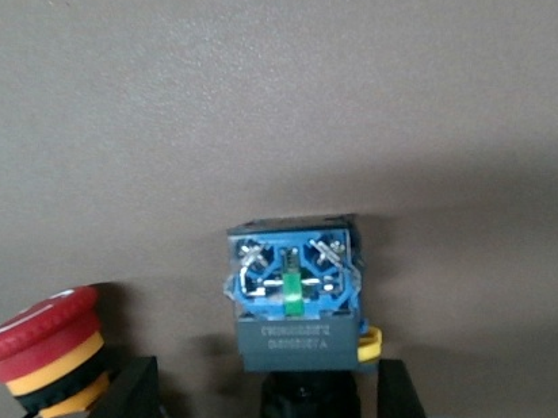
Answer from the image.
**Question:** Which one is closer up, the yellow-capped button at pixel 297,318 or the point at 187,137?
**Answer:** Looks like the yellow-capped button at pixel 297,318.

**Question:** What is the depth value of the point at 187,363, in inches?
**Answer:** The depth is 7.0 inches.

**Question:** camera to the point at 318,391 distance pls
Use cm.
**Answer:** It's 14.1 centimeters away.

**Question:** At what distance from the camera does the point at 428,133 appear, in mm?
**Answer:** It's 151 millimeters away.

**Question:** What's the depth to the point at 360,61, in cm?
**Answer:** The point at 360,61 sits about 15.2 centimeters away.

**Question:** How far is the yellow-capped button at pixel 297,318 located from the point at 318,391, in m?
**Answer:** About 0.022 meters.

